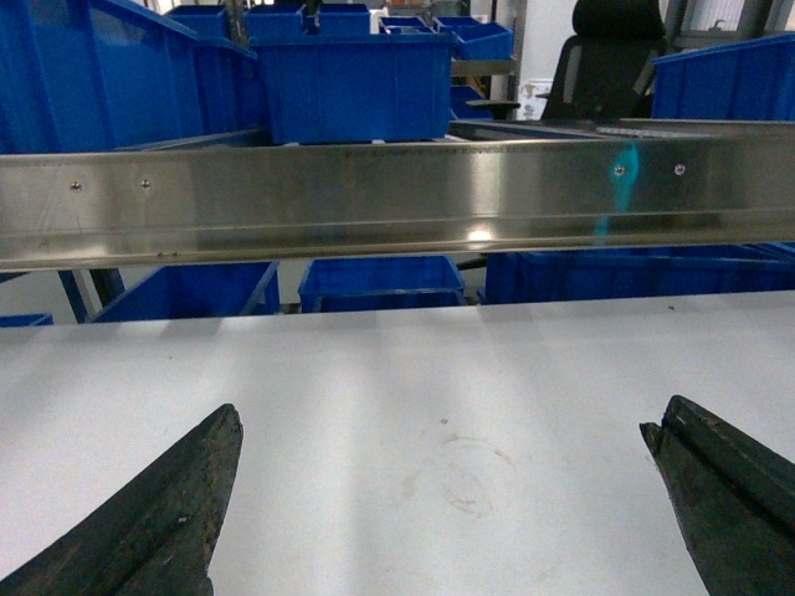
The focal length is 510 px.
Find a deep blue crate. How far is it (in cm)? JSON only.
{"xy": [388, 83], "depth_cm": 85.1}
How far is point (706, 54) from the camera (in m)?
1.045
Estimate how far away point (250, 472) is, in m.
0.351
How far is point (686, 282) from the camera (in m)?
0.832
